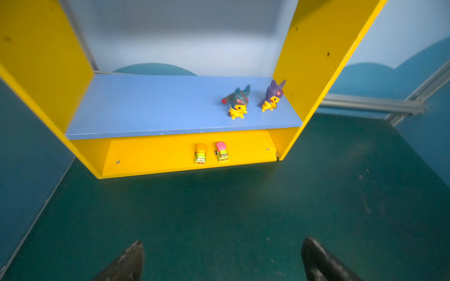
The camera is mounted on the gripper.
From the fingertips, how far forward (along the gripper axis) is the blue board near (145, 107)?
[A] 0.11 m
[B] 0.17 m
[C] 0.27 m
C
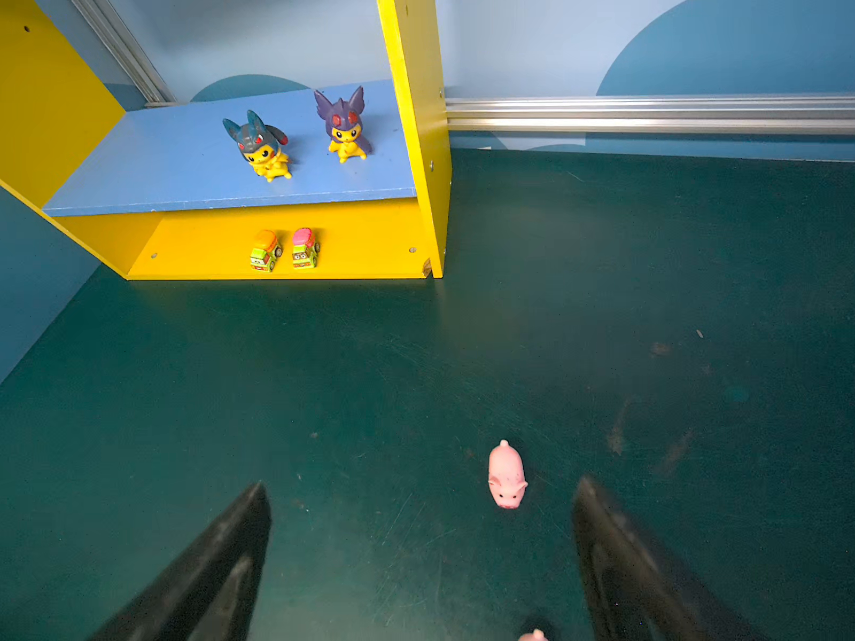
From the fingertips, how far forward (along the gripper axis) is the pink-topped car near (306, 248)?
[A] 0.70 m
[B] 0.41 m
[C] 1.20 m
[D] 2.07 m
B
